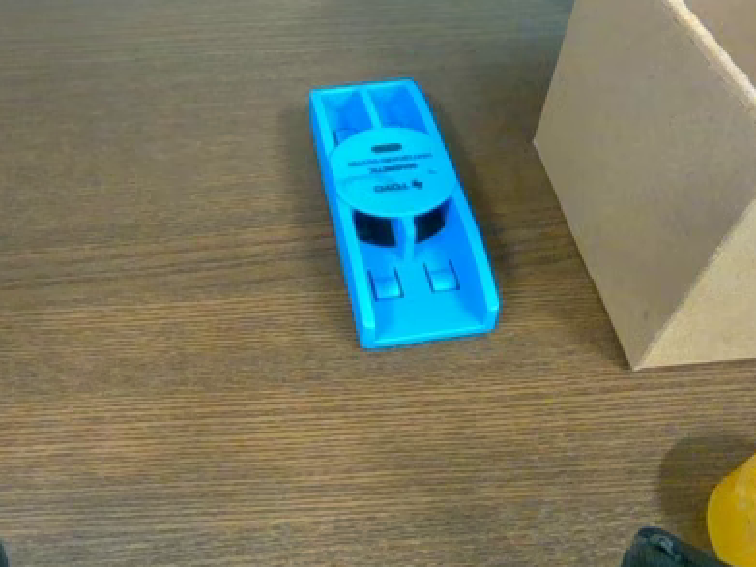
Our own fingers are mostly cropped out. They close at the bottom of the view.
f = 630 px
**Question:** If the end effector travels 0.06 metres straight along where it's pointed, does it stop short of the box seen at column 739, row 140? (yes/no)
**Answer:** yes

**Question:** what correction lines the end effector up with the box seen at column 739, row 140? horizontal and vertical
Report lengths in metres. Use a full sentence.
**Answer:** Relative to where the gripper currently aims, the box seen at column 739, row 140 lies 0.112 metres to the right and 0.047 metres up.

